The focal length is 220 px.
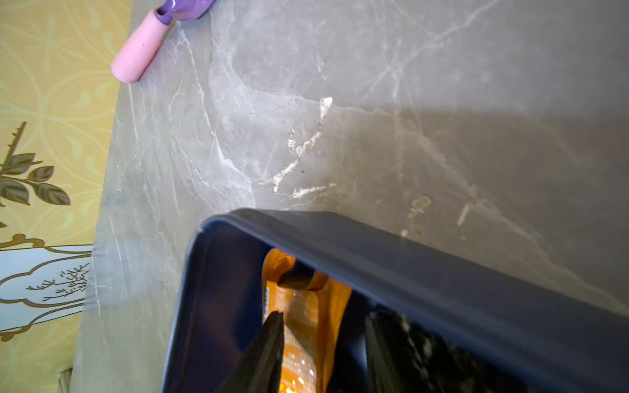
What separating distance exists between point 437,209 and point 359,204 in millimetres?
33

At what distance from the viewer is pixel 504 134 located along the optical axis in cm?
8.0

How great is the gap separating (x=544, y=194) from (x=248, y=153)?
151mm

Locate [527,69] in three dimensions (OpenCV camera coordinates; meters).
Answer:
(0.073, -0.042, 0.077)

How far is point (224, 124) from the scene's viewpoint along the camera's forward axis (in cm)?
17.2

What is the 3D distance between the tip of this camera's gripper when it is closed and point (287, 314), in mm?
16

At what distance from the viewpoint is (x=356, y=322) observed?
10.1 cm

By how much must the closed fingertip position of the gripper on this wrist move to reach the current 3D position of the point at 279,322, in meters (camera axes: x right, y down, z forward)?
(-0.017, -0.003, -0.005)

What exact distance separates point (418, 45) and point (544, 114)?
0.05 metres

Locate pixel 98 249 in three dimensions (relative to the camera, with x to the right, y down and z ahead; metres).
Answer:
(-0.330, 0.071, 0.327)

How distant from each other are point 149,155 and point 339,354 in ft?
0.89

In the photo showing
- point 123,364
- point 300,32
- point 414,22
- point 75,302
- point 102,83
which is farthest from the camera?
point 75,302

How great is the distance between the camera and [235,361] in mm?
110

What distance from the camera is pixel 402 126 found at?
9.9 cm

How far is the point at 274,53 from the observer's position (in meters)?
0.15

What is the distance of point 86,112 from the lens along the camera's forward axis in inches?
13.91

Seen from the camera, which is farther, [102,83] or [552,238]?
[102,83]

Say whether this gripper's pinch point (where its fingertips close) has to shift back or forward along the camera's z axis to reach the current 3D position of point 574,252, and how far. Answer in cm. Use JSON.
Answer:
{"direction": "back", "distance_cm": 2.7}

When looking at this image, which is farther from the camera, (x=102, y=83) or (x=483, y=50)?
(x=102, y=83)

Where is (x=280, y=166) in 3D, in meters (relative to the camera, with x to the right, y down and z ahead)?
(-0.024, -0.018, 0.137)

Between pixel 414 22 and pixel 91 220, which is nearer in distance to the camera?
pixel 414 22

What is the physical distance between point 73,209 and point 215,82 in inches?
15.12

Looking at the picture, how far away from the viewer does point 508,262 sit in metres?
0.08

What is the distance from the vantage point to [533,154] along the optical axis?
7.5 cm

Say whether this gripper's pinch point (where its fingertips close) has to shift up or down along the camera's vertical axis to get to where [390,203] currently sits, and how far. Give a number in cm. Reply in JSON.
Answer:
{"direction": "up", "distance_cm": 4.8}

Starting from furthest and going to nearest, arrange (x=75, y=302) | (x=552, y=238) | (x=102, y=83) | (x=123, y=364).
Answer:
(x=75, y=302)
(x=102, y=83)
(x=123, y=364)
(x=552, y=238)
